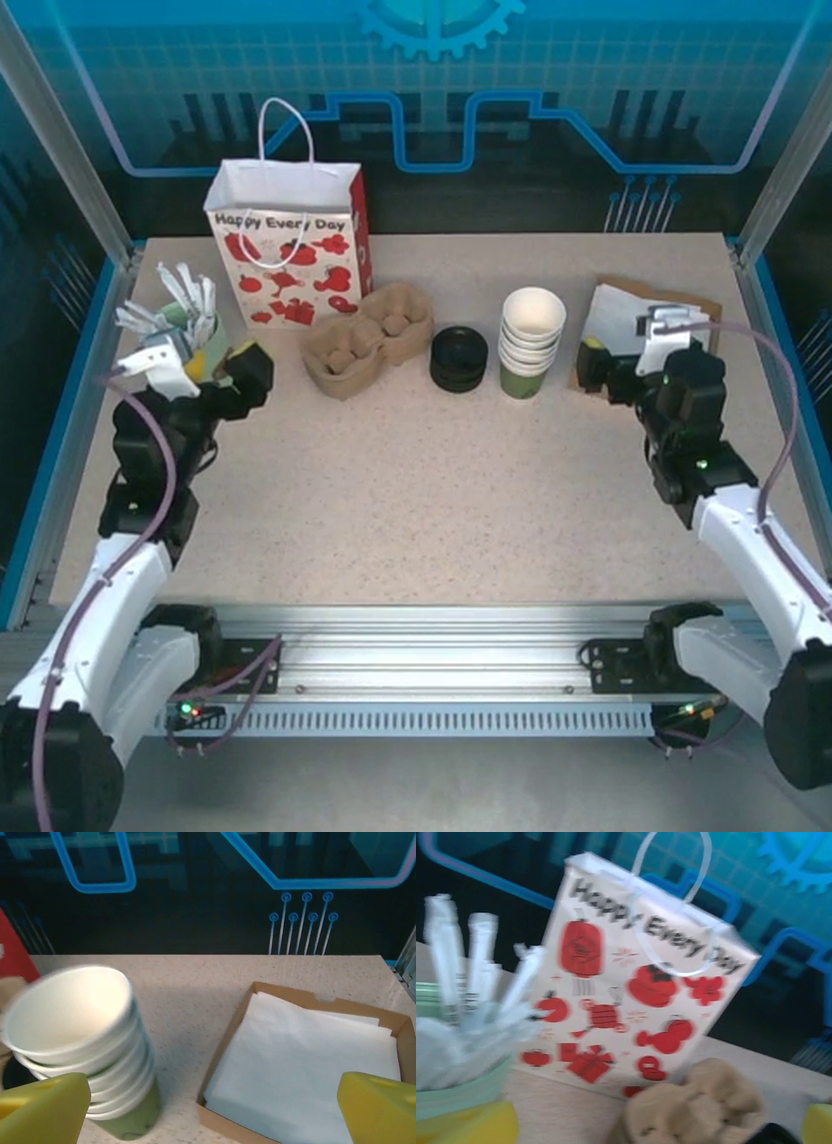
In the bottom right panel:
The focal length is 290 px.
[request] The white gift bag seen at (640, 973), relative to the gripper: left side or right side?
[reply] left
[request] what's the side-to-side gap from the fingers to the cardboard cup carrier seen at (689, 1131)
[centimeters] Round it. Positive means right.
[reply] +3
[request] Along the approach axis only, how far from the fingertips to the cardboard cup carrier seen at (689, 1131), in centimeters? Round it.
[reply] 16
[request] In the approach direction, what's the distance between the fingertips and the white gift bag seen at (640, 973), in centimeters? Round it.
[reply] 23
